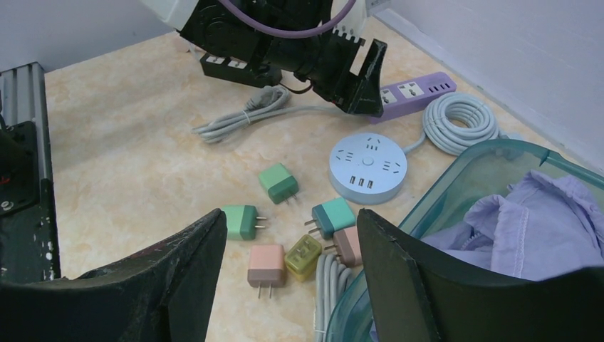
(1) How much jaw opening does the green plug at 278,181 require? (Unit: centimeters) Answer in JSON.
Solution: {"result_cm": 4.2}
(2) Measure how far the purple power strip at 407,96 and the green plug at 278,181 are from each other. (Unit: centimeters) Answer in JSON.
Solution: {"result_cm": 25.8}
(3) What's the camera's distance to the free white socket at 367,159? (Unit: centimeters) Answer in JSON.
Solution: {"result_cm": 43.4}
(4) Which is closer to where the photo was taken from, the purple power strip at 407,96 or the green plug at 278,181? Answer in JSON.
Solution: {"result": "green plug"}
